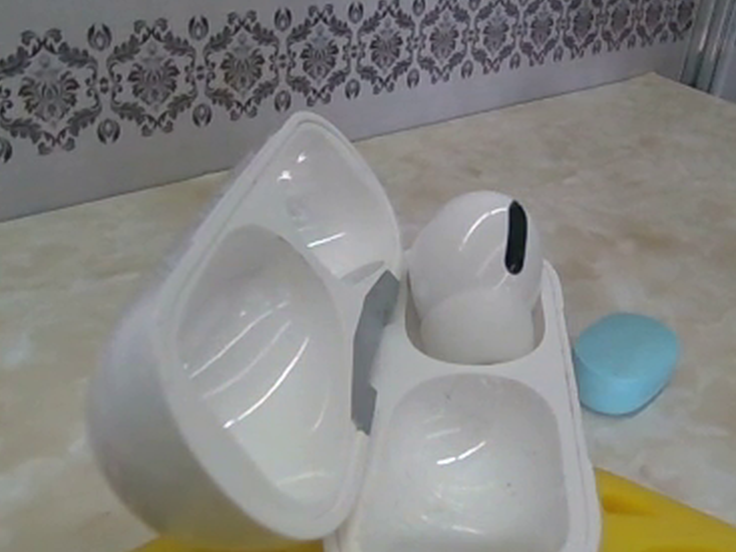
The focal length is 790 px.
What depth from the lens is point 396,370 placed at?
0.079 m

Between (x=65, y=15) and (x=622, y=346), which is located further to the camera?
(x=65, y=15)

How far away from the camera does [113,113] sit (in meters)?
0.474

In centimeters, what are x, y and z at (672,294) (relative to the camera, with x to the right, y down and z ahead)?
(17.7, 1.1, 44.4)

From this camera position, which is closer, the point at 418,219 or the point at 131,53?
the point at 131,53

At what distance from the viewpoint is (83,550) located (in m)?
0.284

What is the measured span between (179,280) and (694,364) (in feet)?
1.237

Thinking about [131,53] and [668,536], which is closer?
[668,536]

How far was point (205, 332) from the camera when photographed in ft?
0.212

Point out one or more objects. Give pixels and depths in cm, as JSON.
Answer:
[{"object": "blue case", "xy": [628, 362], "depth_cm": 35.0}, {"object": "charging case", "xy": [464, 508], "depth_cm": 6.7}]

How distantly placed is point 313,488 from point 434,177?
0.502m

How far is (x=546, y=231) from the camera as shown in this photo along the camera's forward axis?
0.499 meters

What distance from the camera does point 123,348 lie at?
62 mm

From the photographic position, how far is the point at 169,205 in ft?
1.616

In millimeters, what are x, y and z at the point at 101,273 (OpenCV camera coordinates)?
(-137, -2, 426)

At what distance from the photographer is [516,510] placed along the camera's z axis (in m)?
0.066

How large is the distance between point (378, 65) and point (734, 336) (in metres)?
0.317
